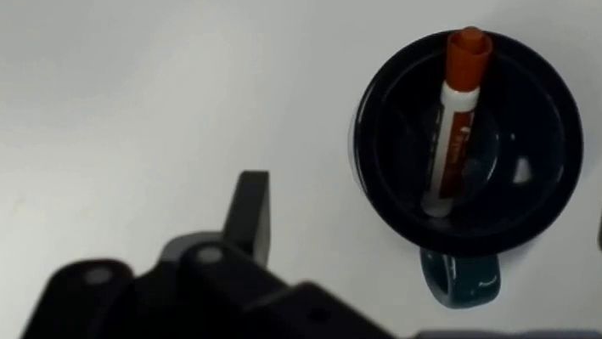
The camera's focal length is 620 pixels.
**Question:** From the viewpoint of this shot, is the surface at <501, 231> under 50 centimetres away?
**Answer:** Yes.

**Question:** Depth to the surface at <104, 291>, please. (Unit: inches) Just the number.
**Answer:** 4.2

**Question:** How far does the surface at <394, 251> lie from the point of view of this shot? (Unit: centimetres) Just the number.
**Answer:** 37.3

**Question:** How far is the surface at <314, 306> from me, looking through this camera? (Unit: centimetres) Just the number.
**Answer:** 9.5

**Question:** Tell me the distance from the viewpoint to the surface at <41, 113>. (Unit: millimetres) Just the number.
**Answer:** 366

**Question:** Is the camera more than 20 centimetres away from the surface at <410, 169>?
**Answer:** Yes.

